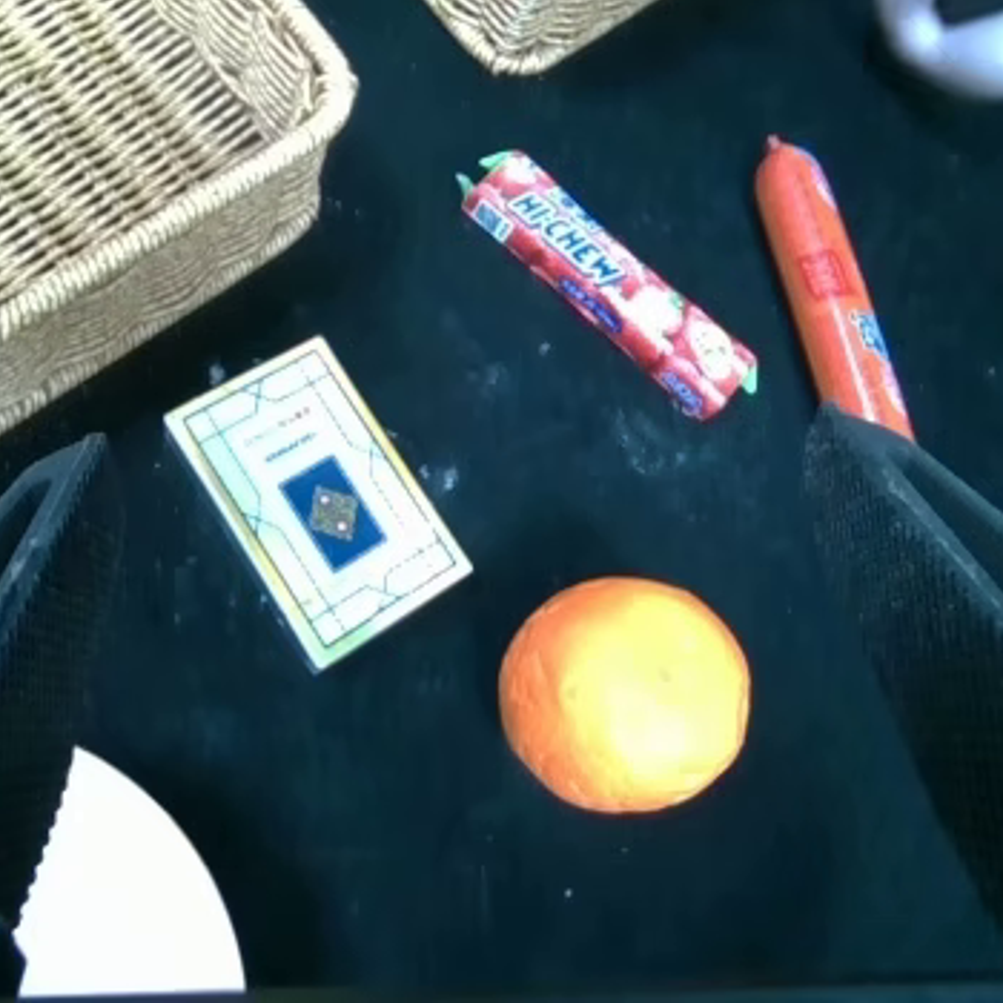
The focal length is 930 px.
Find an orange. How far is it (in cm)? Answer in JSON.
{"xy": [623, 674], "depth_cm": 25.2}
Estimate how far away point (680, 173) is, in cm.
38.7
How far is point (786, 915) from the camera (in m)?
0.31
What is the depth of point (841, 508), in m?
0.11
